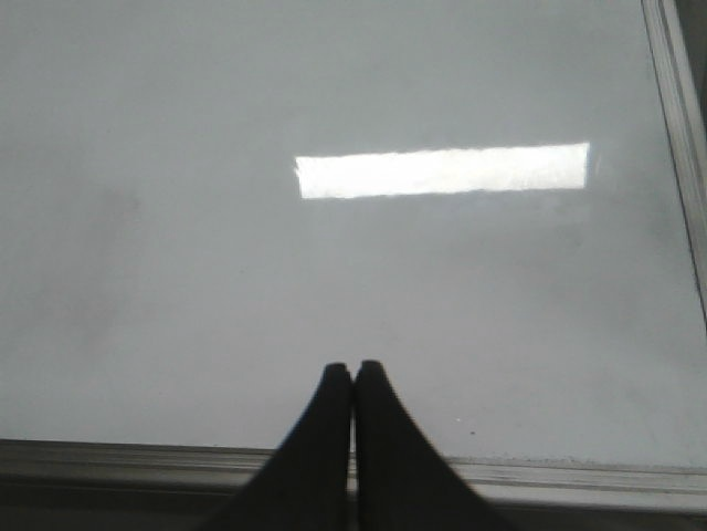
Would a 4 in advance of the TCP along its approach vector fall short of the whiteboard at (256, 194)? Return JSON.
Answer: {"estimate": true}
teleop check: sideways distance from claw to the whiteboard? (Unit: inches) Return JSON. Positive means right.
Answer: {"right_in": -2.3}
